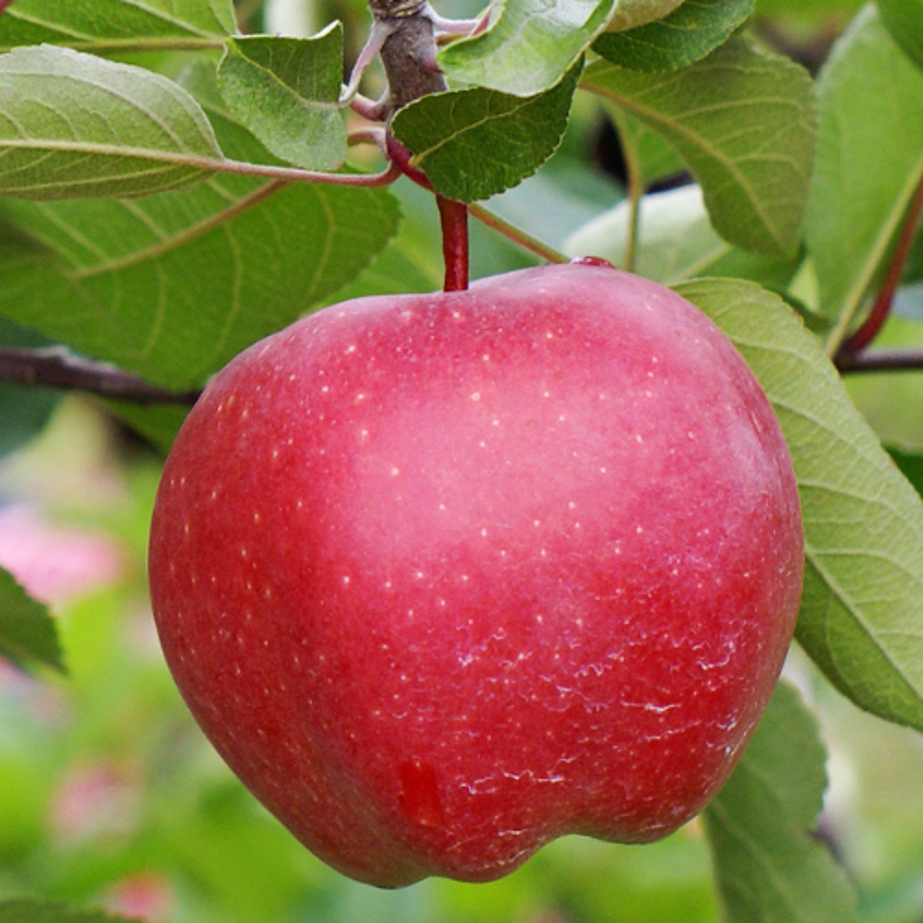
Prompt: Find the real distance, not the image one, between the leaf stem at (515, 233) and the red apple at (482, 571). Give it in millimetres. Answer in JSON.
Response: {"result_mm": 64}

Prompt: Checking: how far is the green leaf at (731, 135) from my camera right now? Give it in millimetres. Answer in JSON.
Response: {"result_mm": 295}

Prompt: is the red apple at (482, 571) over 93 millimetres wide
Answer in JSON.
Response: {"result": false}

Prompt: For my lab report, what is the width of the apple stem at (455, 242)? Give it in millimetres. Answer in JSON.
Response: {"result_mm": 3}

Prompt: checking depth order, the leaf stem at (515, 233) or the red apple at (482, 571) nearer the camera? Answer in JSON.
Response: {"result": "red apple"}

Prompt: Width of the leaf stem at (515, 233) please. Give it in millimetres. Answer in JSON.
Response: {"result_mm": 2}

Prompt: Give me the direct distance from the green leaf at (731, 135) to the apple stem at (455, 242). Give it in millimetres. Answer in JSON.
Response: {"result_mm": 60}

